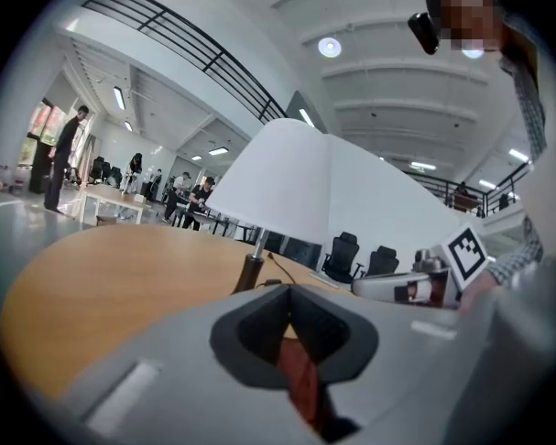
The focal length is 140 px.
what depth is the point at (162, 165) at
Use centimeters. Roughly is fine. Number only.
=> 480
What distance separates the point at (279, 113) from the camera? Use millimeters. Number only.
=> 2852
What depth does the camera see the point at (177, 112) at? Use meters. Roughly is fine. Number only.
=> 2.24
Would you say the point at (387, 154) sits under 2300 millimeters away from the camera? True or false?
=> False.
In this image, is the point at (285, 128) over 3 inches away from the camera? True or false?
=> True.
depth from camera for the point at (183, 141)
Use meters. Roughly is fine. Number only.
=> 3.67
